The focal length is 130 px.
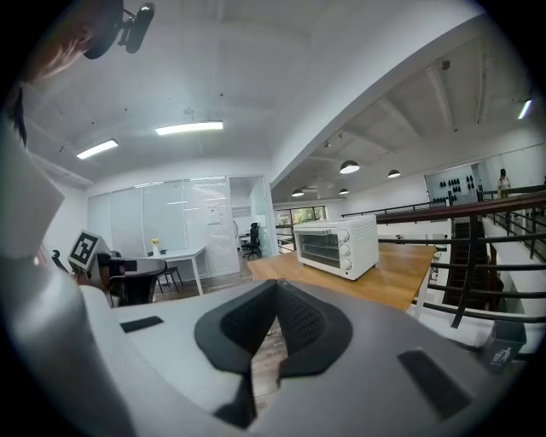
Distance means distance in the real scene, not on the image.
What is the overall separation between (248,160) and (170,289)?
3.609m

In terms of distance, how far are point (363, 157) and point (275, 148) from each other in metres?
4.455

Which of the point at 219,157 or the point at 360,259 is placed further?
the point at 219,157

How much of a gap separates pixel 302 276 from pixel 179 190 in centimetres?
332.6

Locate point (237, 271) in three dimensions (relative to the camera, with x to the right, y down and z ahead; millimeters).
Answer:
(-943, 1337, 2928)

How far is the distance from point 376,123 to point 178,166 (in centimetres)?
569.9

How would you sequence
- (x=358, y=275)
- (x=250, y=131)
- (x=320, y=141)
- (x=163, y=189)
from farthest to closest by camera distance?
(x=250, y=131) → (x=163, y=189) → (x=320, y=141) → (x=358, y=275)

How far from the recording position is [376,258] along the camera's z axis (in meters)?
0.552

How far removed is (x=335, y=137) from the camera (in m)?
3.296

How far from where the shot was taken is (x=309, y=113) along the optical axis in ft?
5.178

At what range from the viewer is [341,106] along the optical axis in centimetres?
105.8

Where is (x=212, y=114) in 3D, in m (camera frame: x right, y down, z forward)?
(-1.426, -2.292, 2.276)

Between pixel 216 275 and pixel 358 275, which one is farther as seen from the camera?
pixel 216 275

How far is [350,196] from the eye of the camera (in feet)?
21.203

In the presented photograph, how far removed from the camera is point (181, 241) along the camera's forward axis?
256.3 cm

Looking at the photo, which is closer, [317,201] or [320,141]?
[320,141]

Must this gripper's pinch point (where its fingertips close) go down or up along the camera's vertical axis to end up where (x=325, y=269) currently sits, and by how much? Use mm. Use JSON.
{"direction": "down", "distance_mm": 221}

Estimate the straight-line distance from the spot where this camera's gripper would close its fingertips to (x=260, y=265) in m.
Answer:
0.905

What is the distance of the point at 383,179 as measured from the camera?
467.0 cm

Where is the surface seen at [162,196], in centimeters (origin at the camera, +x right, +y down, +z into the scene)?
(-275.4, -48.8, 250.8)

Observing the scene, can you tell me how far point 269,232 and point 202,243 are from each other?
1662mm

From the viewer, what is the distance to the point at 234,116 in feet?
8.067

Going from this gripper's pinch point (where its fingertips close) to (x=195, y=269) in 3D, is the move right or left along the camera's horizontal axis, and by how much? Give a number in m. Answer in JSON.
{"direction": "left", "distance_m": 1.300}

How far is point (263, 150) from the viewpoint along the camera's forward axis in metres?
3.474

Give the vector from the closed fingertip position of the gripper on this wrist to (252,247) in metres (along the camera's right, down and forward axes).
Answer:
(-0.816, 0.971, 4.156)

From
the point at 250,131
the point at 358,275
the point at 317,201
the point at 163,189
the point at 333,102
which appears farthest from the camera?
the point at 317,201

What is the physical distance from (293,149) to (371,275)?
2.235m
